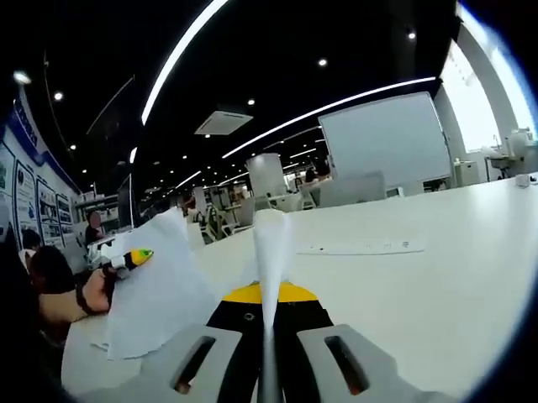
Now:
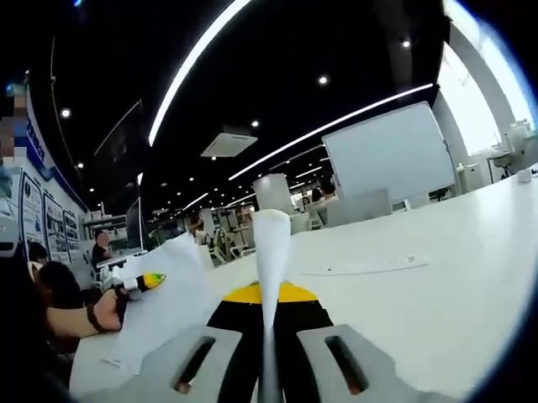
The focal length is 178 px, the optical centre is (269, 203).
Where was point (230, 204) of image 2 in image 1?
[223, 182]
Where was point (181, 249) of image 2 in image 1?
[169, 225]
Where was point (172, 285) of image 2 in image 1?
[160, 262]
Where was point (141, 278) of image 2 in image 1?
[129, 255]
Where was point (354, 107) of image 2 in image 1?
[352, 91]
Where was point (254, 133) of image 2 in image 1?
[249, 112]
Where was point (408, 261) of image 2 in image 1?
[403, 246]
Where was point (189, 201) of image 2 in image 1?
[182, 180]
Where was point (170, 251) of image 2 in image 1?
[158, 227]
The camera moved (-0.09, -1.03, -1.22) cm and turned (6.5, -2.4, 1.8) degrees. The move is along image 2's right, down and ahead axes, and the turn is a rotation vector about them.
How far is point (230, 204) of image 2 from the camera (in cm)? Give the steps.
Same point in image 1: (223, 182)
Lens distortion: small
With the camera's turn undone = (223, 182) rotated by (-6.5, 2.4, -1.8) degrees = (231, 204)
Disparity in x = 231 - 230 = 1 px, too small to triangulate
Depth ≈ 553.2 cm
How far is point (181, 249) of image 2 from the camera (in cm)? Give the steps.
Same point in image 1: (169, 225)
Lens distortion: too large to triangulate
Depth ≈ 33.6 cm
